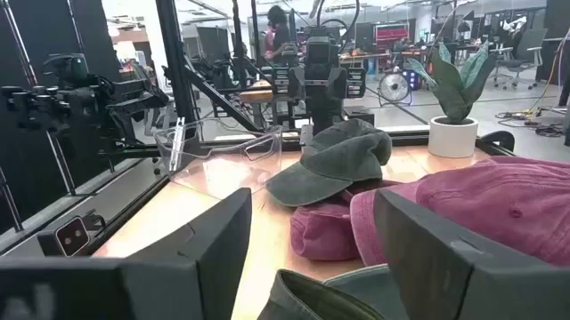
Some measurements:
The point at [29, 84] and the point at [204, 179] differ in depth, and the closer of them is the point at [204, 179].
The point at [258, 236] and the point at [245, 120] differ in depth, and the closer of them is the point at [258, 236].
The point at [91, 33] and the point at [185, 236] differ in depth, and the closer of them is the point at [185, 236].
The camera sees the point at [449, 298] at a depth of 65 mm.
The distance separating the point at [449, 298] and the point at [91, 33] is roughly 3673 mm.
